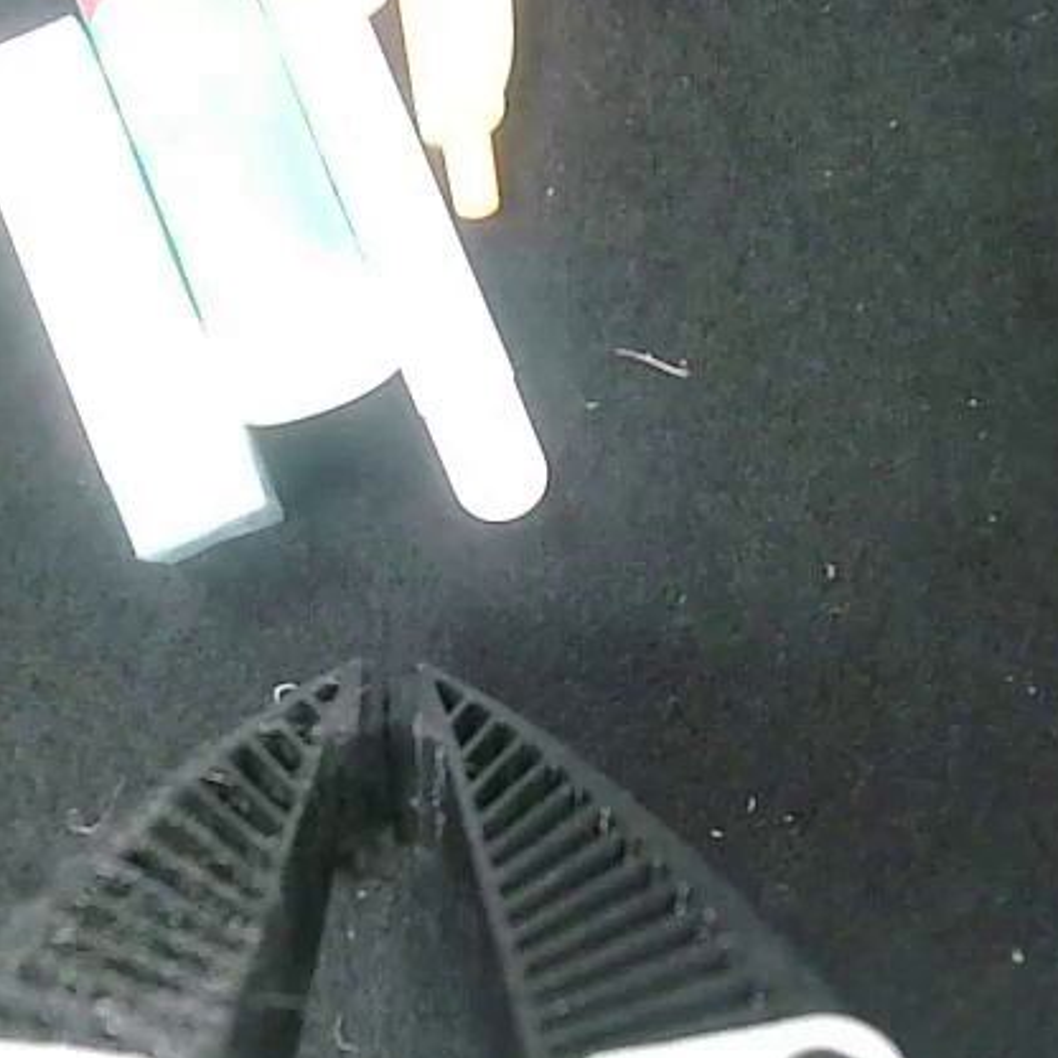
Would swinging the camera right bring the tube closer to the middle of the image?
No

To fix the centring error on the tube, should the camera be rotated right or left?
Left

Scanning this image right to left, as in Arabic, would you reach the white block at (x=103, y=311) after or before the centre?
After

